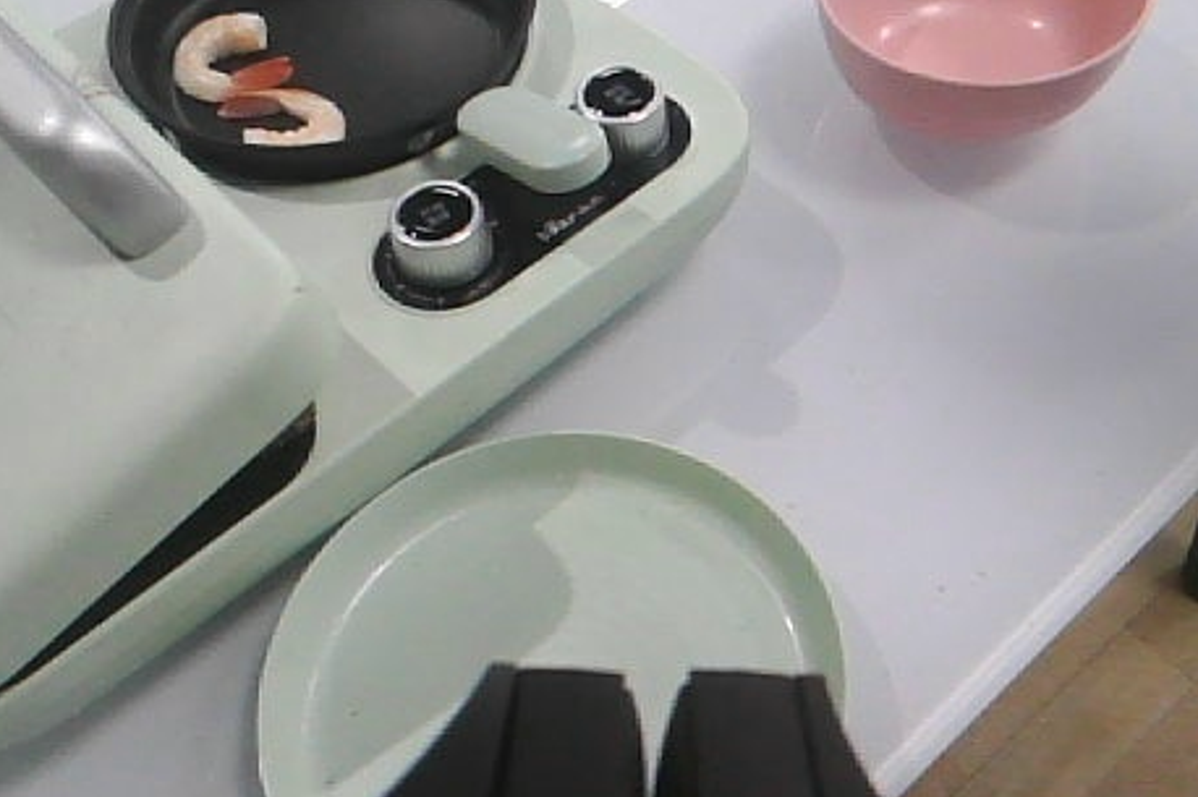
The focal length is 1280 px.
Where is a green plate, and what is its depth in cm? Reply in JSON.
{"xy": [553, 610], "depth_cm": 42.8}
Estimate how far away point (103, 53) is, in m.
0.513
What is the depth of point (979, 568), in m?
0.436
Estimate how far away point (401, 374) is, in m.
0.418
